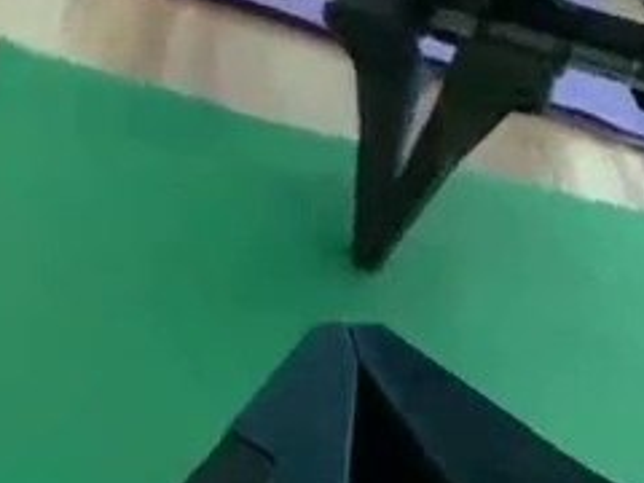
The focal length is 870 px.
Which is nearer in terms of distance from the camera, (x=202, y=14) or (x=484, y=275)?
(x=484, y=275)

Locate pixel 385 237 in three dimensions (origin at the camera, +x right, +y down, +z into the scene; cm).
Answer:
(1.9, -0.1, 26.9)

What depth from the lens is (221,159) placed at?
286 millimetres

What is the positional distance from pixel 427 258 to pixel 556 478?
224 mm

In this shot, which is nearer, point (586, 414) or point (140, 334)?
point (140, 334)

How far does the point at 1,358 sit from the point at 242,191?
10.2cm

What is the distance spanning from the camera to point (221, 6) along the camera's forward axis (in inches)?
14.12

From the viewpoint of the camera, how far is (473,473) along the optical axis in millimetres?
69

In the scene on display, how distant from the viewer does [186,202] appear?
0.863 feet

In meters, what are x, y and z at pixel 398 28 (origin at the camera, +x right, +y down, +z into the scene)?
(0.022, -0.063, 0.256)

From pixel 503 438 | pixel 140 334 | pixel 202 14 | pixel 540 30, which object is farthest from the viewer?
pixel 202 14

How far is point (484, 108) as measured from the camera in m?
0.26

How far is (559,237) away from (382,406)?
0.866 feet

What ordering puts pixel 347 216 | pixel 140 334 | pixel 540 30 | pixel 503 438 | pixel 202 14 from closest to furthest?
pixel 503 438
pixel 140 334
pixel 540 30
pixel 347 216
pixel 202 14

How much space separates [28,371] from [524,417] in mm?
141

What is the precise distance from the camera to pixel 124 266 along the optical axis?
0.23m

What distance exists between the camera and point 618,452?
26.3cm

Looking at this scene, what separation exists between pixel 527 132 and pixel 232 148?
153mm

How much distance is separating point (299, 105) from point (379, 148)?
0.233ft

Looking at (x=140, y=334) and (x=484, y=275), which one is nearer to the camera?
(x=140, y=334)

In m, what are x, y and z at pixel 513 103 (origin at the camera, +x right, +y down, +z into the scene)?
(0.055, -0.040, 0.253)

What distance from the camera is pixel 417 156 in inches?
10.34

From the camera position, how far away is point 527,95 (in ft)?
0.82
